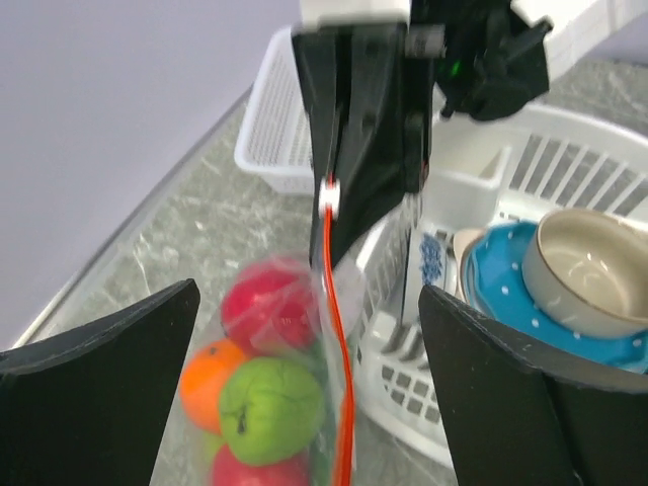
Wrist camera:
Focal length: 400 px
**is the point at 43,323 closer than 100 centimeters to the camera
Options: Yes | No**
Yes

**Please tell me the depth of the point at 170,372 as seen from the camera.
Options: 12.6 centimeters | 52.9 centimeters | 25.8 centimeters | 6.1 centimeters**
12.6 centimeters

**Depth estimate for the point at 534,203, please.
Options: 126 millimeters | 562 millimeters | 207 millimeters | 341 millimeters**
562 millimeters

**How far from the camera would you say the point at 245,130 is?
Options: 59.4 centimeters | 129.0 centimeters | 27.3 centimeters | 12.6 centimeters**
59.4 centimeters

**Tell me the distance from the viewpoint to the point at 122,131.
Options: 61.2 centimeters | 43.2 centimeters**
61.2 centimeters

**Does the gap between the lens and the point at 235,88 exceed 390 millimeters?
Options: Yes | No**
Yes

